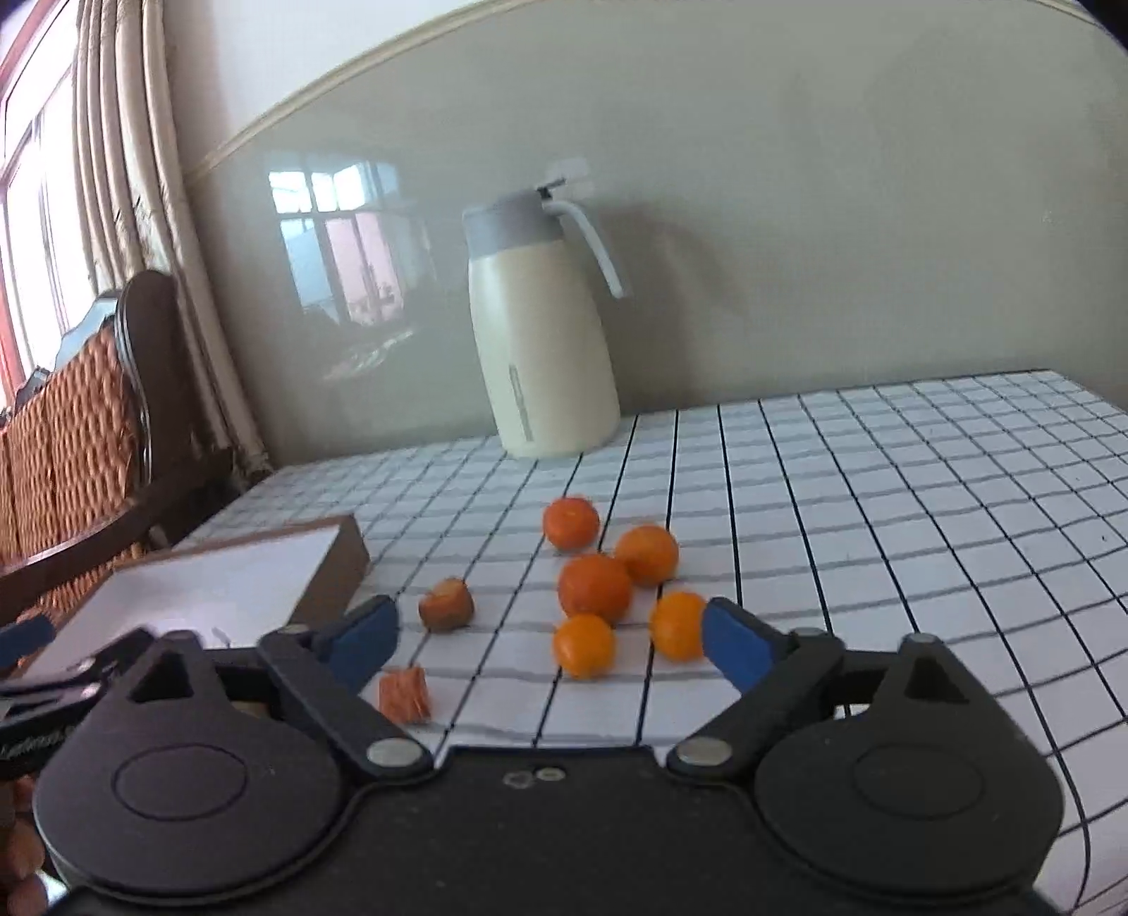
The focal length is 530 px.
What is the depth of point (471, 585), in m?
0.36
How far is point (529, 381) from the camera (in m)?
0.50
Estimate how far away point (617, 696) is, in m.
0.24
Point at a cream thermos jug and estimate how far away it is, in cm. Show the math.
Location: (538, 332)
Edges: (474, 329), (598, 317)
Size in the image = √((598 − 474)² + (329 − 317)²) = 125 px
Actual size ≈ 12.6 cm
Distance = focal length × actual size ÷ size in the image = 530 × 12.6 ÷ 125 = 53.4 cm
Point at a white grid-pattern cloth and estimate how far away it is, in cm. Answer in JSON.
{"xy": [961, 510], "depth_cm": 28.2}
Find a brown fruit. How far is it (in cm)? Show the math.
Location: (448, 605)
Edges: (419, 615), (472, 596)
Size in the image = √((472 − 419)² + (615 − 596)²) = 56 px
Actual size ≈ 3.5 cm
Distance = focal length × actual size ÷ size in the image = 530 × 3.5 ÷ 56 = 33.1 cm
